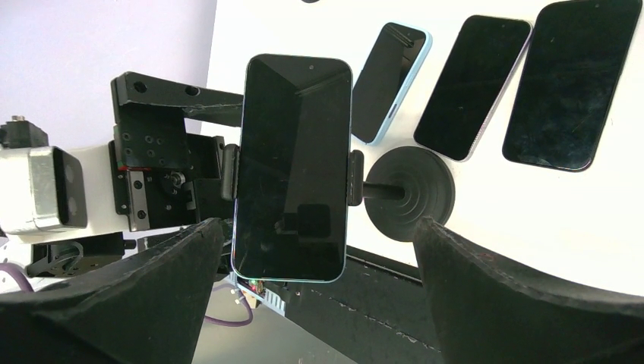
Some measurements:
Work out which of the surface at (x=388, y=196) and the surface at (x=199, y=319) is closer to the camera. the surface at (x=199, y=319)
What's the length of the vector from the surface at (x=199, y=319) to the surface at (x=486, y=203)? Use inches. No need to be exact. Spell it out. twelve inches
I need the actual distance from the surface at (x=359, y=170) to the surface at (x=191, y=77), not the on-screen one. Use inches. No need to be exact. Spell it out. twenty-eight inches
